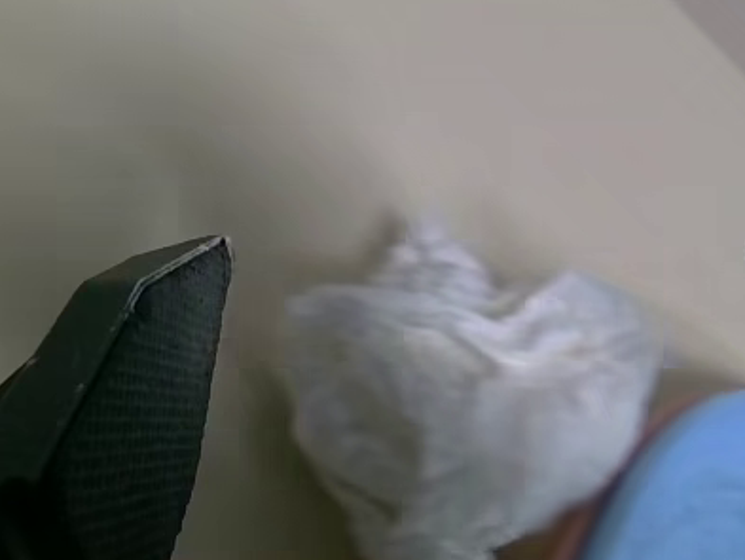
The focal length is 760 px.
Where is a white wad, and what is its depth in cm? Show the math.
Position in the image: (385, 359)
Opposite edges: (383, 262), (539, 529)
Size in pixels = √((539 - 383)² + (529 - 262)²) = 309 px
Actual size ≈ 5.4 cm
Depth = focal length · actual size / size in pixels = 760 · 5.4 / 309 = 13.3 cm
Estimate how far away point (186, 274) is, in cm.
8.6
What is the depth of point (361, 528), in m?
0.113
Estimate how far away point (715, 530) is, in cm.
14.9
